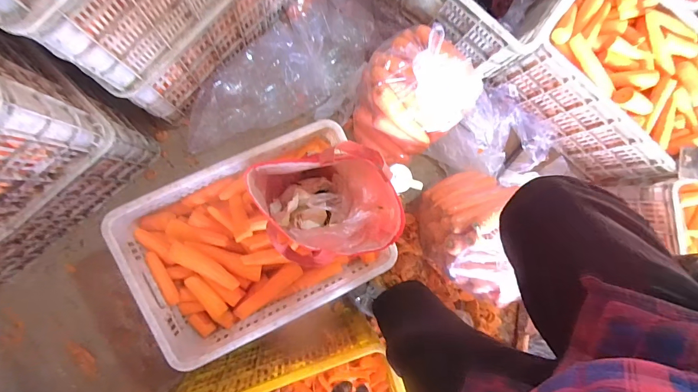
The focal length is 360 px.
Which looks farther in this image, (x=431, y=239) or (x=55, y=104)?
(x=431, y=239)

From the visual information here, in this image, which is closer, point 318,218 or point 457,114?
point 318,218

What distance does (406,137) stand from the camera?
0.88 m

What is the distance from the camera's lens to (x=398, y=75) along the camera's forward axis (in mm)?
782

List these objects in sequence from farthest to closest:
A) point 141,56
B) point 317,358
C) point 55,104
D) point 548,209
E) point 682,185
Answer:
point 682,185
point 317,358
point 141,56
point 55,104
point 548,209

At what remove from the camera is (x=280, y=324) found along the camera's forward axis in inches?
29.31

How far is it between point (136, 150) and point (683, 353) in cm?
98.9

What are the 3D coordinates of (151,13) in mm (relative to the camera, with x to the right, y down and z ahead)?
(-330, -305, 598)

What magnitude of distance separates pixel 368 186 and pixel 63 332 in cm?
87.3

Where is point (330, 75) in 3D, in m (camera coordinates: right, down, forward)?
(-0.053, -0.345, 1.023)

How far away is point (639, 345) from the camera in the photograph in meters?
0.32

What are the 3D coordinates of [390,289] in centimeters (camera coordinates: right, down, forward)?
(11.6, 26.1, 99.9)

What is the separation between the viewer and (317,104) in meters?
0.99

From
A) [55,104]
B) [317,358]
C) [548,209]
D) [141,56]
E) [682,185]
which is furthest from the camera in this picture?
[682,185]

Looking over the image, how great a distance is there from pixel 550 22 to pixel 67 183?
43.80 inches

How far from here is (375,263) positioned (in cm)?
80.9

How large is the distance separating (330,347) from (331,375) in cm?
6.0

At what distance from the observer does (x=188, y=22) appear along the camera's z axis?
0.71 meters

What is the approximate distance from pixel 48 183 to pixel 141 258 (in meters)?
0.22

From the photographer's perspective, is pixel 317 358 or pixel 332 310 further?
pixel 332 310

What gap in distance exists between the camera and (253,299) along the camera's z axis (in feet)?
2.71

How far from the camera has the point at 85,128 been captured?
647 millimetres

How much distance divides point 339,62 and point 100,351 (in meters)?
1.01
